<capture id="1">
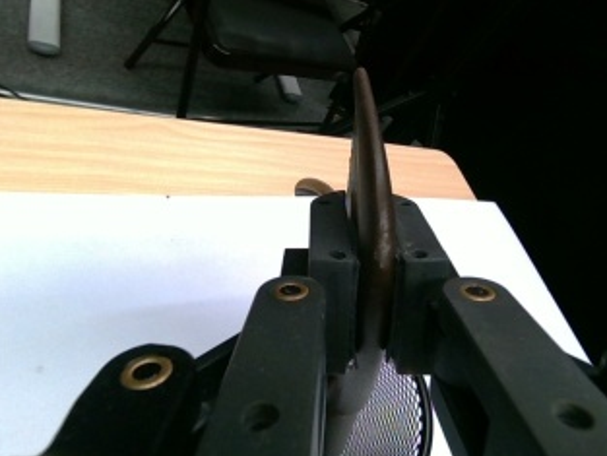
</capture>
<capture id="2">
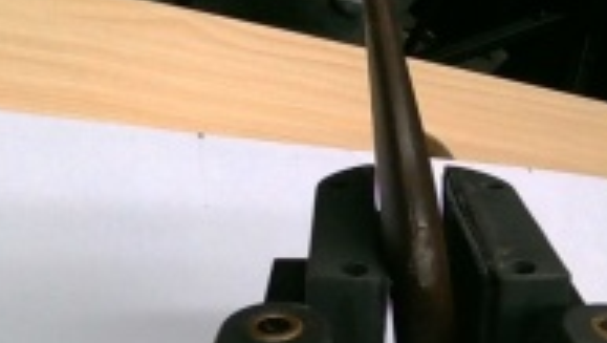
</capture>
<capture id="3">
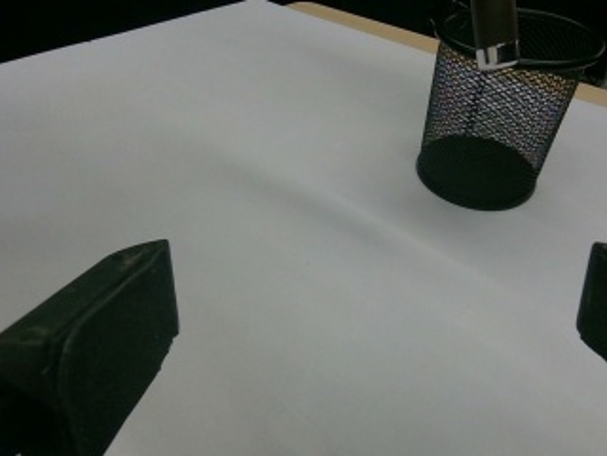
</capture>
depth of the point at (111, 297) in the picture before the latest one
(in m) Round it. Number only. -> 0.25
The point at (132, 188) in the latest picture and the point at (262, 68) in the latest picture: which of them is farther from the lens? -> point at (262, 68) in the latest picture
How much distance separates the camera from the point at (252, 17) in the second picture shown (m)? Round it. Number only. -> 1.38
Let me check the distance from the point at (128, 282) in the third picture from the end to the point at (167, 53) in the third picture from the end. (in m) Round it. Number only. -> 1.31
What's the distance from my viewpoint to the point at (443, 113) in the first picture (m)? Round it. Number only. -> 1.36
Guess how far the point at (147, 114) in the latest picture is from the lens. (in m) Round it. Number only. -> 0.36
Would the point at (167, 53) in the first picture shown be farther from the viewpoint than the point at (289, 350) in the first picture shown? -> yes
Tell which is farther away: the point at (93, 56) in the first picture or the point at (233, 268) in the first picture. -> point at (93, 56) in the first picture
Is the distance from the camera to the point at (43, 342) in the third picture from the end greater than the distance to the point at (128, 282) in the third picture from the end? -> no
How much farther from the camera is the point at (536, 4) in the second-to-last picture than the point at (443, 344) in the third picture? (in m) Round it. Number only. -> 1.19
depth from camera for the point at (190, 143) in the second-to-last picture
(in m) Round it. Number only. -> 0.30
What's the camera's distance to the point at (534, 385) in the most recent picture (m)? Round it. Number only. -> 0.17
